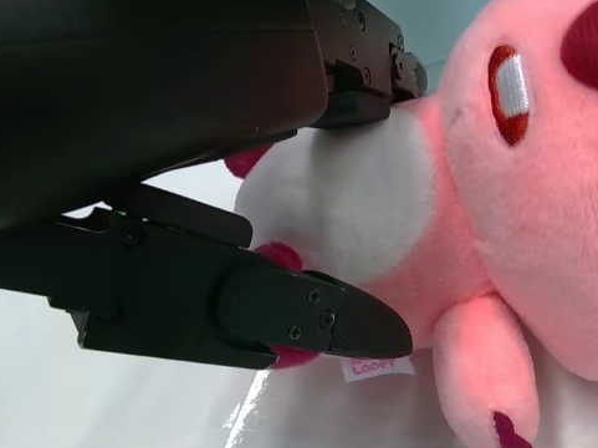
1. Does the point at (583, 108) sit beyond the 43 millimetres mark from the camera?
Yes
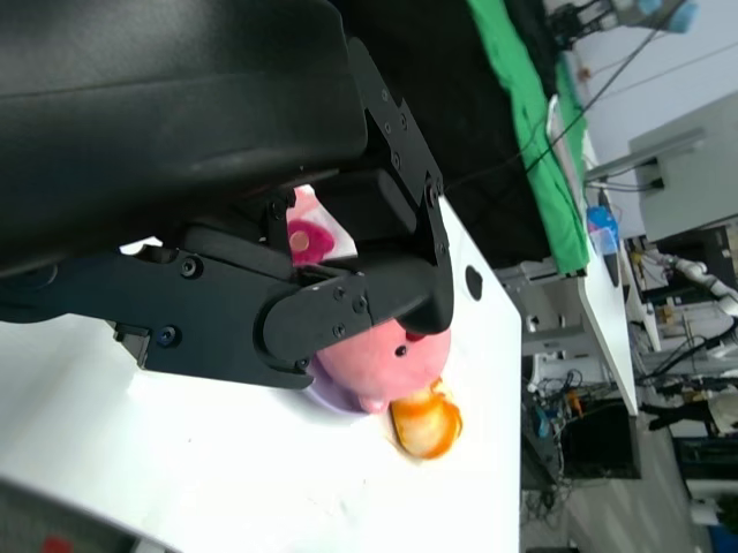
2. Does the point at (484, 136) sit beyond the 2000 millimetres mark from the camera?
No
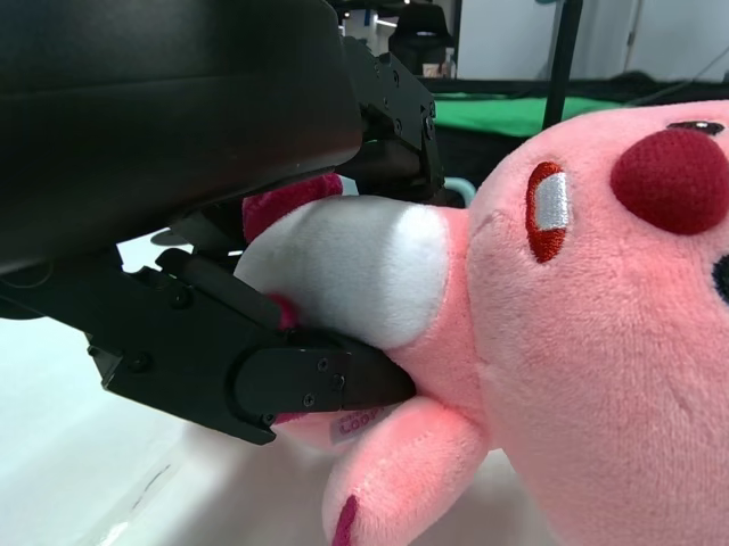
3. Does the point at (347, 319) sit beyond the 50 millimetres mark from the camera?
Yes
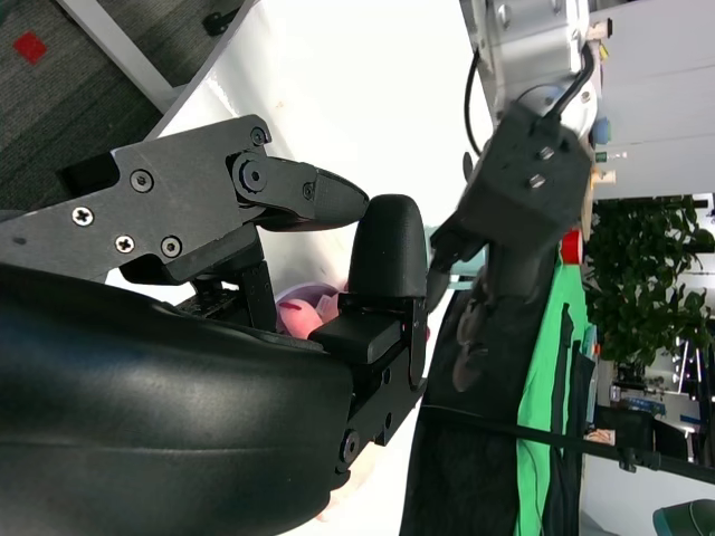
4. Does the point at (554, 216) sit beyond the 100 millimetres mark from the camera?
Yes
